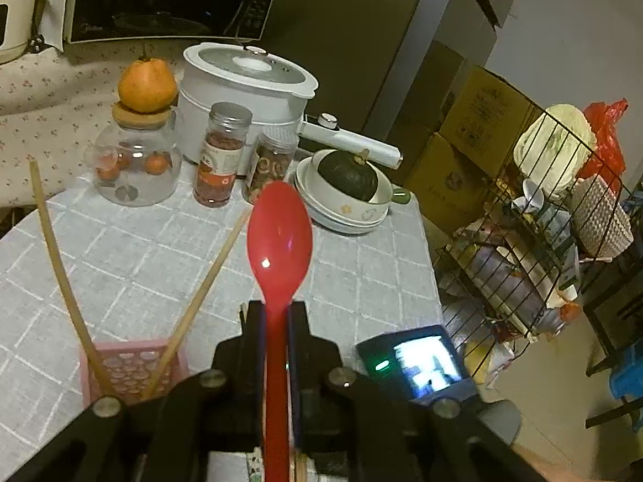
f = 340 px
The segment joining the chopstick near (101,376) and the squash near (347,172) has a length of 42.2 cm.
The physical width of the squash near (347,172) comes out to 9.2 cm.
The z-distance from the camera to the white pot near (267,85) is 45.7 cm.
Of the two, the red spoon and the chopstick near (101,376), the farther is the chopstick.
The estimated depth of the squash near (347,172) from the camera is 49.9 cm.
